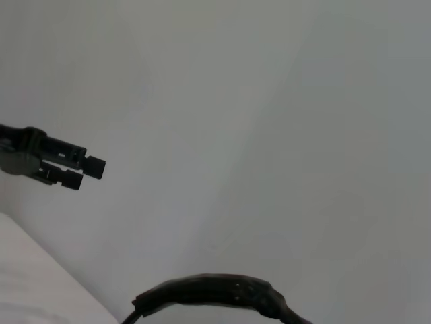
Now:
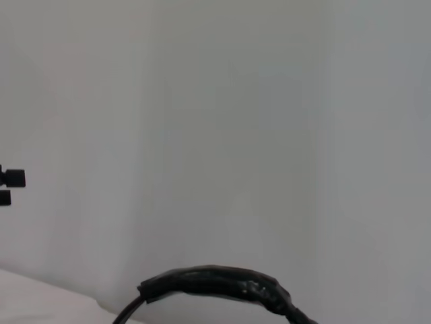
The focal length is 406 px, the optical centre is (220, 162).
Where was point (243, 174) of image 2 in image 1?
[325, 260]
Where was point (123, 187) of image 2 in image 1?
[191, 218]
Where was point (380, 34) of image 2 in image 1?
out of view
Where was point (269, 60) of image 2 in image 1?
[403, 151]
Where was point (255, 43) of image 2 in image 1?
[393, 128]
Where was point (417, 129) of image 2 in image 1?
out of view
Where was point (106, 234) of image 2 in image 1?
[155, 257]
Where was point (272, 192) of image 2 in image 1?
[353, 295]
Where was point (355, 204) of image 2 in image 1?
out of view
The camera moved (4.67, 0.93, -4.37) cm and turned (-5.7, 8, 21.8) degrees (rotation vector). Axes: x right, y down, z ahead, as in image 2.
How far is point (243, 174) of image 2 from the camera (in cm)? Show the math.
Match in image 1: (325, 260)
Lens distortion: small
Corrected for the turn = (325, 260) rotated by (5.7, -8, -21.8) degrees = (286, 183)
Disparity in x = 286 − 243 = 43 px
Pixels from centre = 286 − 220 = 66 px
Depth = (focal length × move right − pixels from centre × move ahead) ÷ disparity = (406 × 4.67 − 66 × (-4.37)) ÷ 43 = (1896.02 − (-288.42)) ÷ 43 = 2184.44 ÷ 43 = 50.8 cm
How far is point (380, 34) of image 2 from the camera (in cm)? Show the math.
Match in image 1: out of view, so can't triangulate
Estimated depth ≈ 41.6 cm
